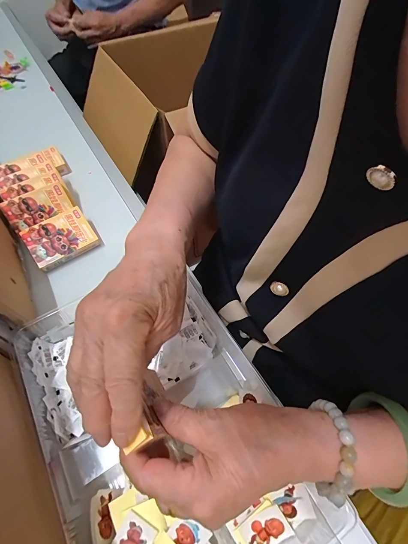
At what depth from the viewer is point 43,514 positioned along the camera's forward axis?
27.4cm

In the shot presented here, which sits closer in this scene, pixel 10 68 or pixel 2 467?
pixel 2 467

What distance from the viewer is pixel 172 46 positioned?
2.502 feet

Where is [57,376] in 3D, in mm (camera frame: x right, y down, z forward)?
(-165, 118, 318)

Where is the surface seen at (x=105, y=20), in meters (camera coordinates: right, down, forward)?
(-0.312, -0.795, 0.892)

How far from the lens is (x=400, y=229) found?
0.569 feet

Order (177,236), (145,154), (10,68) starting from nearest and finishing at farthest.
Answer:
(177,236) → (145,154) → (10,68)

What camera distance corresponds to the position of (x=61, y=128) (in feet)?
3.044

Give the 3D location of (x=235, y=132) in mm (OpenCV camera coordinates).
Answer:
(29, -125, 252)

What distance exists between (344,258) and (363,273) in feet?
0.055

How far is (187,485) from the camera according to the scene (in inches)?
6.94

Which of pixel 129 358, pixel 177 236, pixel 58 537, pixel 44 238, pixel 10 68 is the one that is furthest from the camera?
pixel 10 68

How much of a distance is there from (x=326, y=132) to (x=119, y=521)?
35.2 cm

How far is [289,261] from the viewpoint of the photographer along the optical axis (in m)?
0.239

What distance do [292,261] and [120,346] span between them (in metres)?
0.151

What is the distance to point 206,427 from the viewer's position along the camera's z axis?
0.201 m

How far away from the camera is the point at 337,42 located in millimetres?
164

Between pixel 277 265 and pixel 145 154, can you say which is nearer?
pixel 277 265

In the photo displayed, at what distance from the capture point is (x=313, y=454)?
184 millimetres

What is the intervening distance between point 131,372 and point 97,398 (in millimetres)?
35

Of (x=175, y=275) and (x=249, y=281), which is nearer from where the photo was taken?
(x=175, y=275)

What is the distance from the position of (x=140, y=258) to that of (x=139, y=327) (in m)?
0.060

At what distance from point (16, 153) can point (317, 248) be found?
3.188 ft
